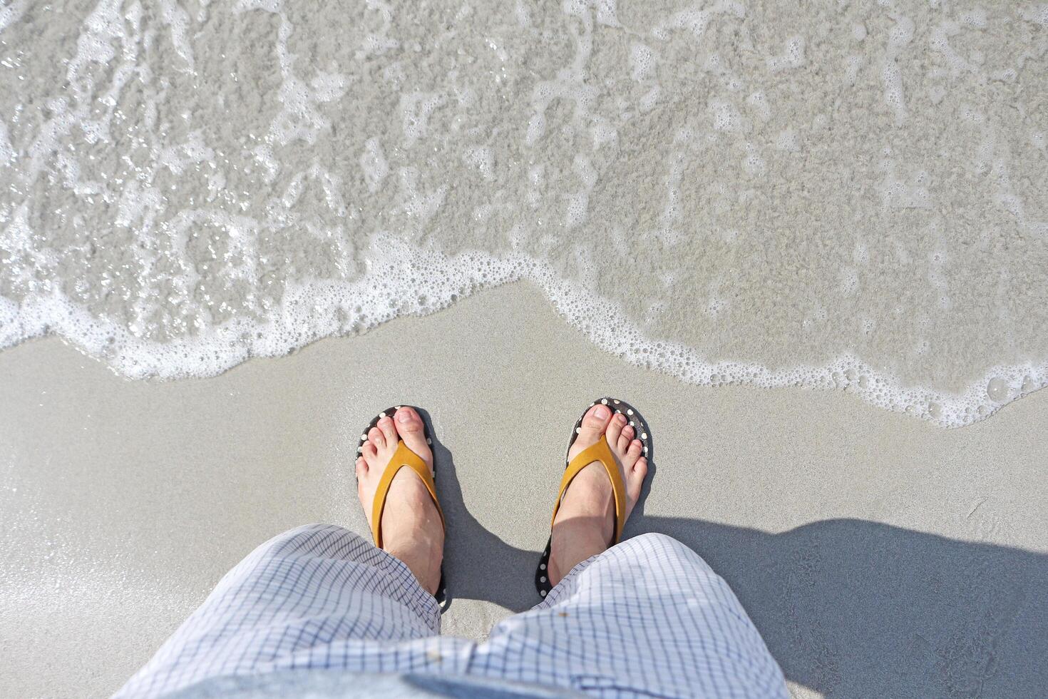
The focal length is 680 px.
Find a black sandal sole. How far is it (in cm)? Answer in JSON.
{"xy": [574, 434], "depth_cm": 79.0}
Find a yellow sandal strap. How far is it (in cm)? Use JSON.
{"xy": [388, 480], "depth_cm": 75.6}
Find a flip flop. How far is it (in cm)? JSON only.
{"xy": [587, 460], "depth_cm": 76.9}
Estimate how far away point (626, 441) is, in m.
0.789
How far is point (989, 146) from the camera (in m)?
0.817
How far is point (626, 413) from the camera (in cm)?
79.5
